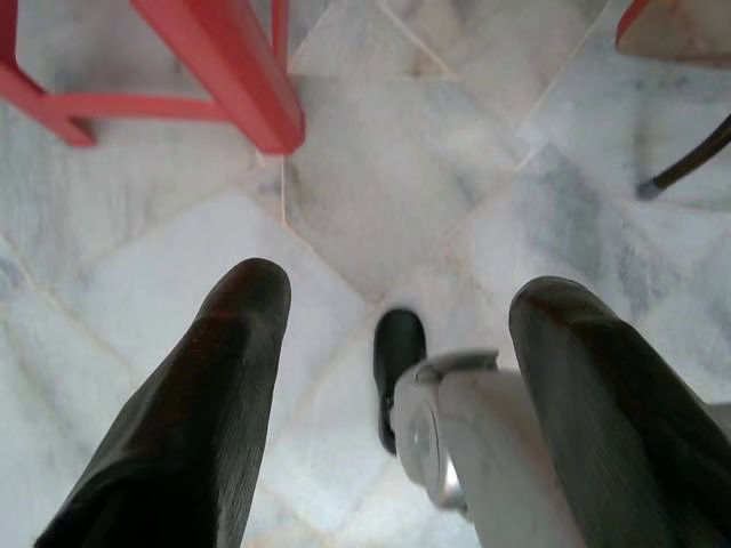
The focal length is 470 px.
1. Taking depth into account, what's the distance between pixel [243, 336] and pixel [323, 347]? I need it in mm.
566mm
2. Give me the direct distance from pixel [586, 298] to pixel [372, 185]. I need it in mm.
561mm
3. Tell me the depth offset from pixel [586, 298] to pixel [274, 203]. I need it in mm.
544mm
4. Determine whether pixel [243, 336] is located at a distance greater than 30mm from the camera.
yep
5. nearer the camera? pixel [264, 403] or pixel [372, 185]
pixel [264, 403]
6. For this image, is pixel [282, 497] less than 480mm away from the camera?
nope
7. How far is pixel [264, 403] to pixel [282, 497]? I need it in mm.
614mm
